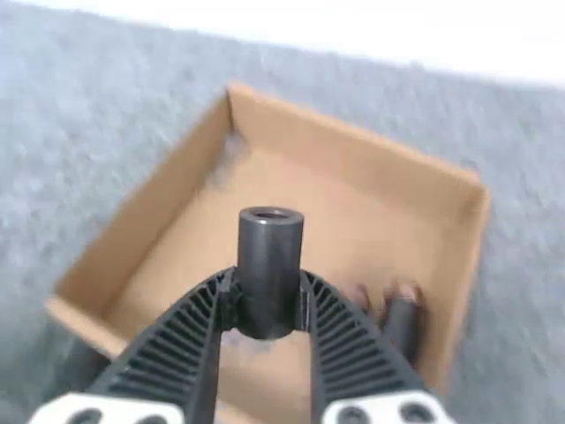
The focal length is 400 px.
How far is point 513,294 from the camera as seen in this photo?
23.4 centimetres

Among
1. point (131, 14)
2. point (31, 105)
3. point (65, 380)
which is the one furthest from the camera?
point (131, 14)

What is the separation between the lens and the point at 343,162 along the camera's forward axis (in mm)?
262

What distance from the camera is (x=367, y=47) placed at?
0.356 m

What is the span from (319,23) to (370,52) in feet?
0.171

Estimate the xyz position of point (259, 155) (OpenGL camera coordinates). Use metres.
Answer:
(-0.023, 0.041, -0.292)

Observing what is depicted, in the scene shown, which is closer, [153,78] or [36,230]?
[36,230]

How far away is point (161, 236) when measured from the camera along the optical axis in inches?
9.93

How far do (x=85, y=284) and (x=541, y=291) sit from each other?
25.7cm

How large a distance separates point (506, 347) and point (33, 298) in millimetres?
265

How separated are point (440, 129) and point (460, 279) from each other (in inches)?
6.57

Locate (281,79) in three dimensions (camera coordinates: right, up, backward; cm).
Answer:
(-0.9, 11.9, -35.8)

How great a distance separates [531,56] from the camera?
32.1 centimetres

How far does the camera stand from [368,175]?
25.9 centimetres

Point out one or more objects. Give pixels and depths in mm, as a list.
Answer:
- cardboard box (371, 168): 253 mm

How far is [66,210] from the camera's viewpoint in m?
0.267

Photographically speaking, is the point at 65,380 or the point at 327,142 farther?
the point at 327,142

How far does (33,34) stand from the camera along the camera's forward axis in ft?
1.280
